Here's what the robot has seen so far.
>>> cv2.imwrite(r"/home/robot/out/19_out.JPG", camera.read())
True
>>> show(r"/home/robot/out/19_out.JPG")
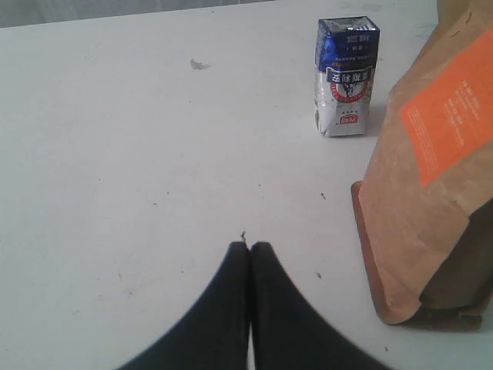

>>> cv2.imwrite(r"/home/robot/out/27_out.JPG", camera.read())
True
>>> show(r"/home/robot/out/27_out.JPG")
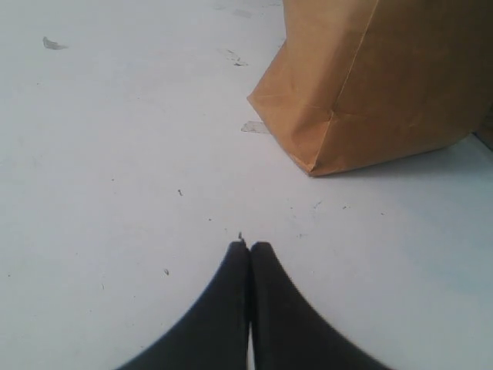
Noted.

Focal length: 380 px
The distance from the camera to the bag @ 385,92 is 12.6 in.
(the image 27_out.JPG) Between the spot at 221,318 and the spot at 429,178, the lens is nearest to the spot at 221,318.
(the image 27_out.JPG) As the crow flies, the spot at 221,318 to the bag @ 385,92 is 11.3 in.
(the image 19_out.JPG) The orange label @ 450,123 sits 7.4 in from the camera.
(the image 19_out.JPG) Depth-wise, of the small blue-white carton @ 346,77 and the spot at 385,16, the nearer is the small blue-white carton @ 346,77.
